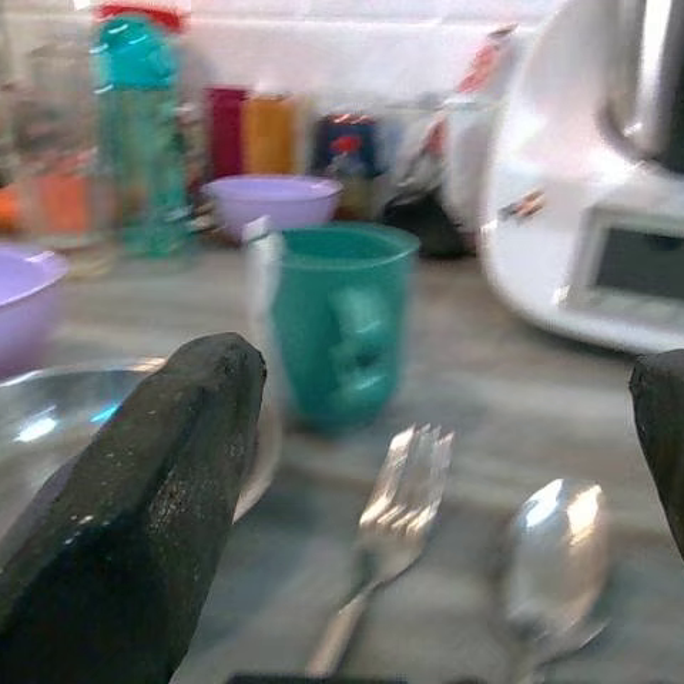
Teleop here, how wide is the mug handle so I can set the jaws? Round it.
2 cm
From where this photo was taken, how far away is the mug handle? Round it.
23 cm
If you measured the mug handle with a tape, what would you get along its longest side? Round it.
5 cm
